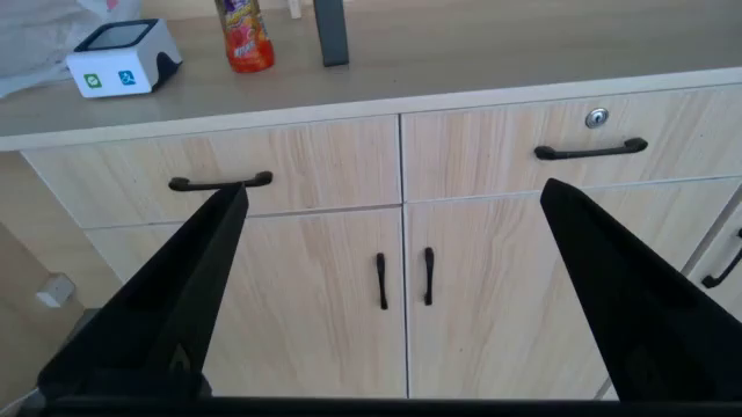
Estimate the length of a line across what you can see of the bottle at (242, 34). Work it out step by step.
Real span ≈ 5.2 cm
Opposite edges: (225, 38), (265, 29)
Apparent span = √((265 - 225)² + (38 - 29)²) = 41 px
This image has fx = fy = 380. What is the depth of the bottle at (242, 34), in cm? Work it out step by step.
Distance = focal length × real span / apparent span = 380 × 5.2 / 41 = 48.2 cm
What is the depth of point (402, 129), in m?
0.426
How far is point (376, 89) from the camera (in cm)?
43.7
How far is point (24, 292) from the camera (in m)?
1.217
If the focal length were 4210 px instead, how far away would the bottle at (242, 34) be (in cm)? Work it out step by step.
Distance = focal length × real span / apparent span = 4210 × 5.2 / 41 = 534.0 cm
